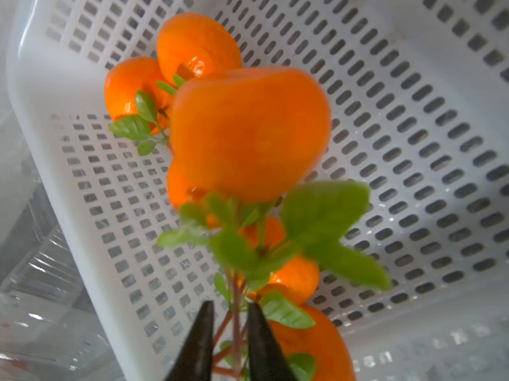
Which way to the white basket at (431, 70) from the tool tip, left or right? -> The white basket at (431, 70)? right.
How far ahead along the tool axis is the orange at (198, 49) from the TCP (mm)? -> 93mm along the approach axis.
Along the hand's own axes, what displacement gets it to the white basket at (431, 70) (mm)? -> It's 116mm to the right, 90mm up and 81mm forward.
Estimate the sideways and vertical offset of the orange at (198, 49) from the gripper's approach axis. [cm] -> The alignment correction needed for the orange at (198, 49) in the tool frame is 2.3cm to the left and 10.0cm up.
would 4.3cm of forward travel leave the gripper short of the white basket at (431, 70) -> Yes.
